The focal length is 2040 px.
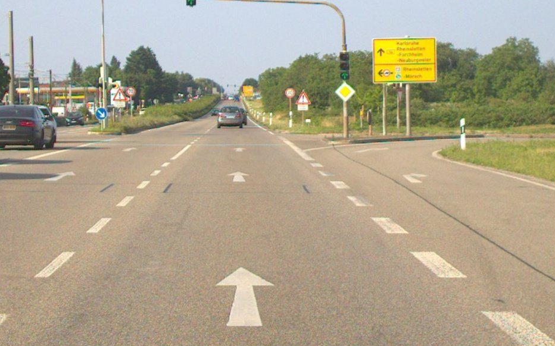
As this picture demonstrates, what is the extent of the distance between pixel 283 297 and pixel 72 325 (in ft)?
7.77

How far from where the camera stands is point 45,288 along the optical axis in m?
16.0

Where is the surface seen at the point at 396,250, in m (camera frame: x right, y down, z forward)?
(1.18, 0.76, 20.31)

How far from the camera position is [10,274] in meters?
17.1

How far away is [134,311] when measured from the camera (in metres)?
14.4

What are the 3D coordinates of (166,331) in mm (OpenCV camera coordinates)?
(-718, 1017, 13207)

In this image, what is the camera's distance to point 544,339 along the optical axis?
1280 centimetres

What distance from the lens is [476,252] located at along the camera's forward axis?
20.0m

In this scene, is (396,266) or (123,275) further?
(396,266)

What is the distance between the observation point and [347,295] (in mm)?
15704

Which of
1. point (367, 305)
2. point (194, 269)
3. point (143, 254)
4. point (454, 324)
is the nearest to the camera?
point (454, 324)

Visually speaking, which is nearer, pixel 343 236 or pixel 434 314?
pixel 434 314

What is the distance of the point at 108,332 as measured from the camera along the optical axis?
43.1 feet

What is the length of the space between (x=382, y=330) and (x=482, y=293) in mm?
2704

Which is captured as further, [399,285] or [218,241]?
[218,241]

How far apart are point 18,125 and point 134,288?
47574mm

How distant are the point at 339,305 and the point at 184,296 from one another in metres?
1.25

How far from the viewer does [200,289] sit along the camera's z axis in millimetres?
15928

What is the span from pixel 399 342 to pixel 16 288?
14.2 ft

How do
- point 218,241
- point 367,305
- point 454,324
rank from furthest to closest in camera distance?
point 218,241 → point 367,305 → point 454,324

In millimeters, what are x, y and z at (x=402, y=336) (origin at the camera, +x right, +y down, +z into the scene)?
(790, 1022, 12892)

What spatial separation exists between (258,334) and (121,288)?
346cm

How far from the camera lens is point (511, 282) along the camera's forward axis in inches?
668
